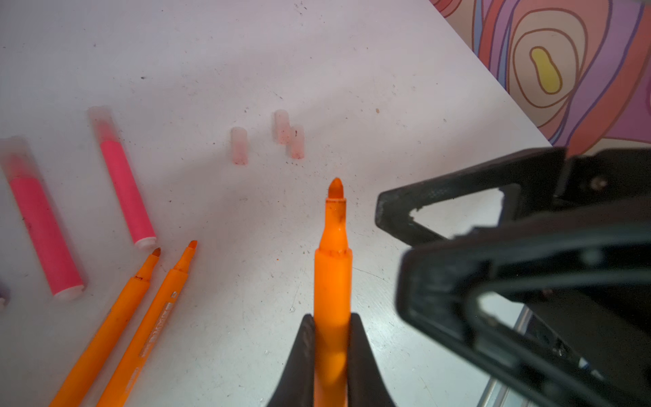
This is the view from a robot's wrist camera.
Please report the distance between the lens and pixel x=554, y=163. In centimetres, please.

roughly 9.5 cm

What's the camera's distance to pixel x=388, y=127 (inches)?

roughly 13.1 in

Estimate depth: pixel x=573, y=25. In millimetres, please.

roughly 402 mm

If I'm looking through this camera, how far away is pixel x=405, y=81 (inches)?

roughly 14.8 in

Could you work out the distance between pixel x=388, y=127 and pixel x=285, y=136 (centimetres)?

roughly 15.2 cm

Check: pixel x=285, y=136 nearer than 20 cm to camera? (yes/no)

no

